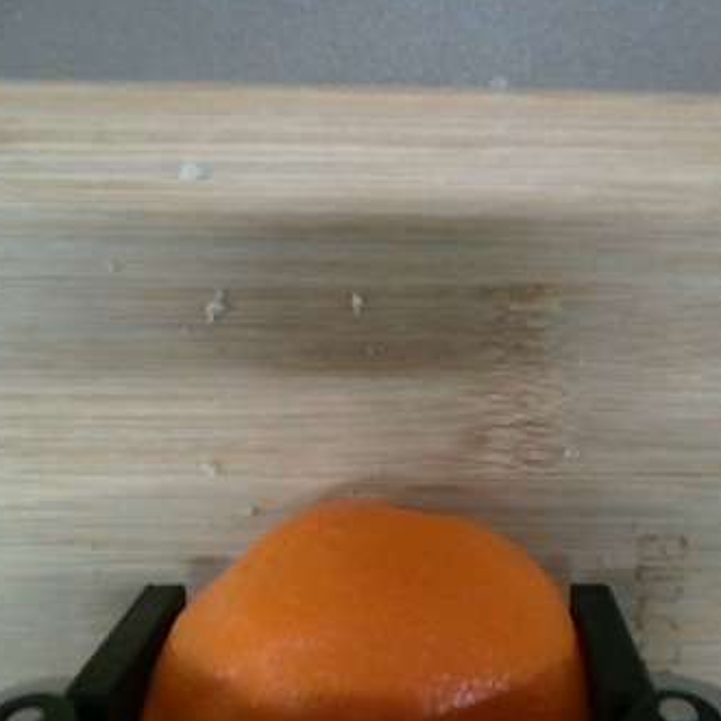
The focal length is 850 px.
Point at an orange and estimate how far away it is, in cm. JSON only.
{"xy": [382, 661], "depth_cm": 11.6}
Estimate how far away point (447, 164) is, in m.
0.151
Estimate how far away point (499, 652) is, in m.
0.121
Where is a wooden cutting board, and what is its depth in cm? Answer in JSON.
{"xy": [62, 334], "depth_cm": 15.5}
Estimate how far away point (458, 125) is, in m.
0.150
